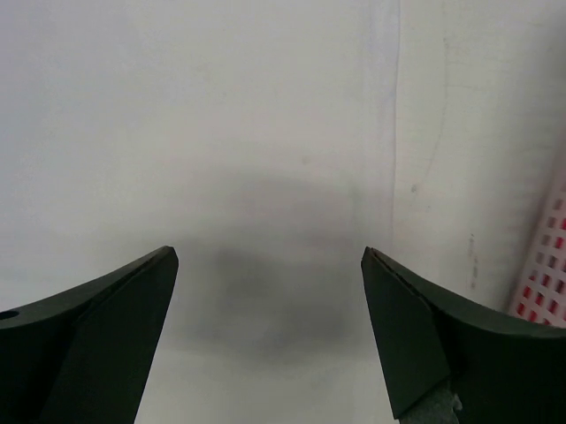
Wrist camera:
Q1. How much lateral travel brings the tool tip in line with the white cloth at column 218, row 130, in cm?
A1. Left: 3.2 centimetres.

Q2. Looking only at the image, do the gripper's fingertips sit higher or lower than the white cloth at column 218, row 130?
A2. Lower.

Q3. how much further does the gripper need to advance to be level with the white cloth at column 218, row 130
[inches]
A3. 3.4 inches.

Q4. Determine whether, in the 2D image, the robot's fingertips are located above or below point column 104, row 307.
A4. Above.

